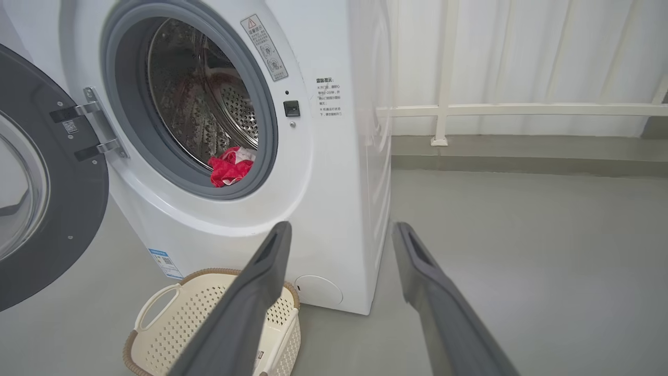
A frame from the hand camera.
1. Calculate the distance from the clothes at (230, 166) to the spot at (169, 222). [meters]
Approximately 0.186 m.
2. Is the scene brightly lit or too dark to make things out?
It is brightly lit, and things are easy to make out.
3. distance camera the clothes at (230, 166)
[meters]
Approximately 0.535 m.
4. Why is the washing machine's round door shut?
It isn't shut; the door is swung wide open.
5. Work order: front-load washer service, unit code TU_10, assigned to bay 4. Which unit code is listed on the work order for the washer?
TU_10
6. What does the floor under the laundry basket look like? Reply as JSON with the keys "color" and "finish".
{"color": "grey", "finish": "smooth"}
